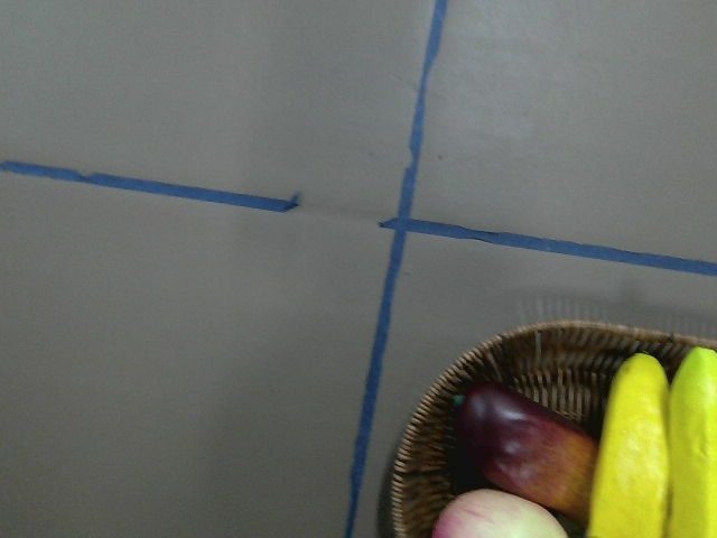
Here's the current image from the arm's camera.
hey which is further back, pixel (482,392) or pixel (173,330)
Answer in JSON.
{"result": "pixel (173,330)"}

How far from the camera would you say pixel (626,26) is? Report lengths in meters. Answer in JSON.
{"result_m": 0.409}

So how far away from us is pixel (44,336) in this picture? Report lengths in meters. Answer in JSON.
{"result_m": 0.411}

